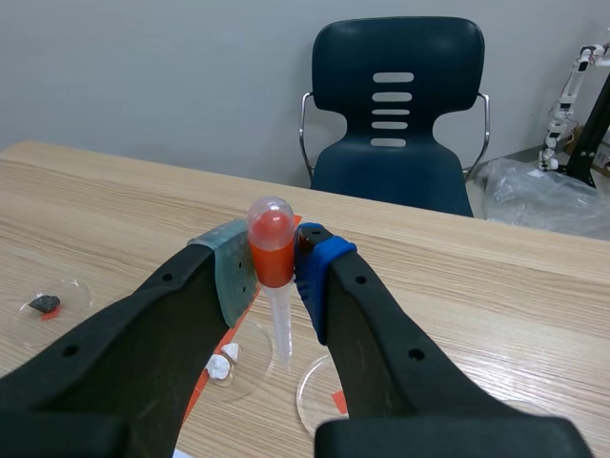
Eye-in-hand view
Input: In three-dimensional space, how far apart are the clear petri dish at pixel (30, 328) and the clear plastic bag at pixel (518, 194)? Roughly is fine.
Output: 157 cm
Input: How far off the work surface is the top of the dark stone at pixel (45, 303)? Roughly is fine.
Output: 2 cm
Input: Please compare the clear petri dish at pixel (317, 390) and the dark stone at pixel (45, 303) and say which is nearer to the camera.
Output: the clear petri dish
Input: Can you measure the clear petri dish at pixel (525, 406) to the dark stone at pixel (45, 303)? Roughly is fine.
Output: 53 cm
